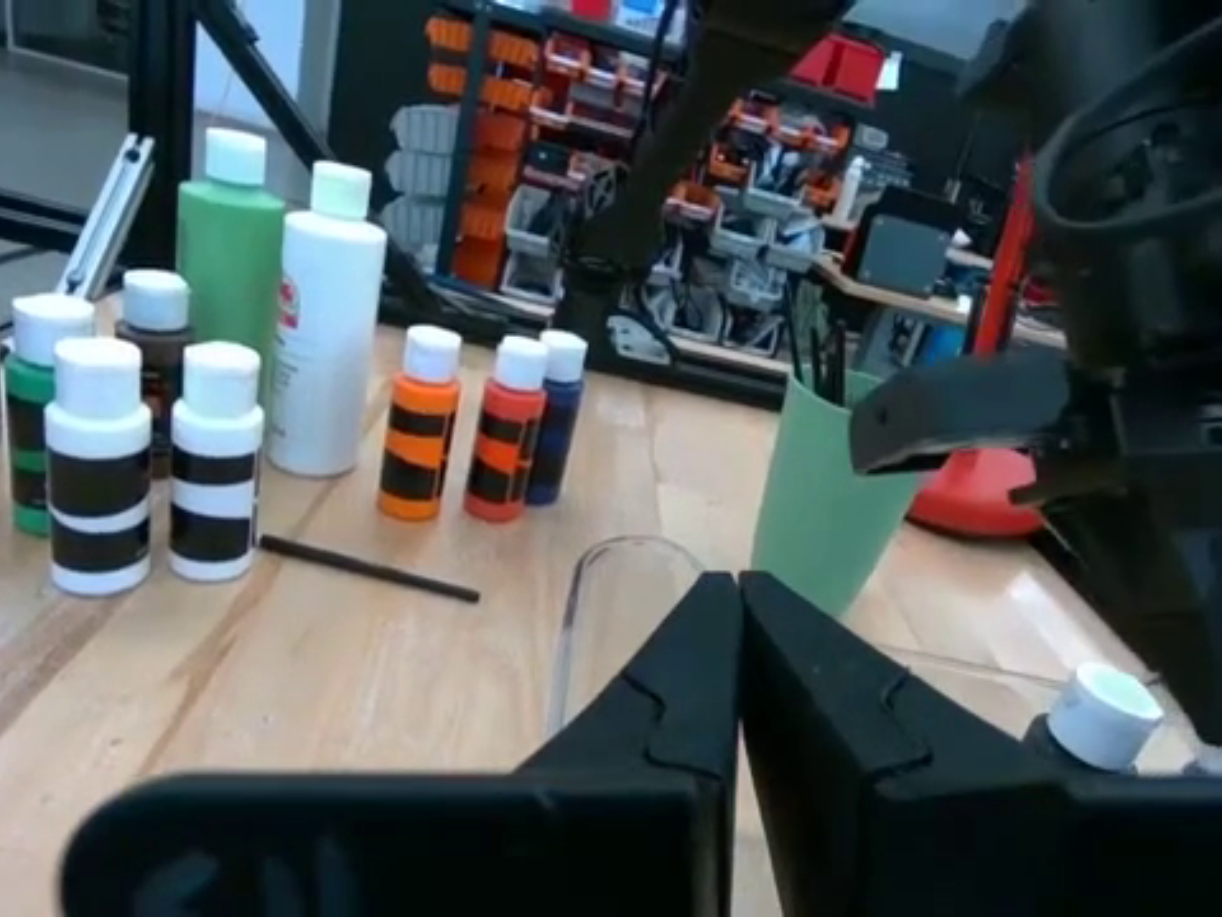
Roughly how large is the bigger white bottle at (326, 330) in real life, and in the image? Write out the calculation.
Actual span ≈ 16.1 cm
Edges: (312, 473), (343, 164)
Span in pixels = √((343 - 312)² + (473 - 164)²) = 311 px
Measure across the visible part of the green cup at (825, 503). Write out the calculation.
Actual span ≈ 7.0 cm
Edges: (770, 472), (890, 540)
Span in pixels = √((890 - 770)² + (540 - 472)²) = 138 px
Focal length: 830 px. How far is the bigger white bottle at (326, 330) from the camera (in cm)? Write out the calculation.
Distance = focal length · actual span / span in pixels = 830 · 16.1 / 311 = 43.0 cm
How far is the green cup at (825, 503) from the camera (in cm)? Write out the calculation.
Distance = focal length · actual span / span in pixels = 830 · 7.0 / 138 = 42.1 cm
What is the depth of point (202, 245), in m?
0.412
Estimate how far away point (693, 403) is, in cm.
73.1
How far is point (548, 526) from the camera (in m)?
0.470
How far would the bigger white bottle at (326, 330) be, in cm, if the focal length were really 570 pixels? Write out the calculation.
Distance = focal length · actual span / span in pixels = 570 · 16.1 / 311 = 29.5 cm
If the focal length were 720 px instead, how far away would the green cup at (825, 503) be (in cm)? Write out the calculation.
Distance = focal length · actual span / span in pixels = 720 · 7.0 / 138 = 36.5 cm
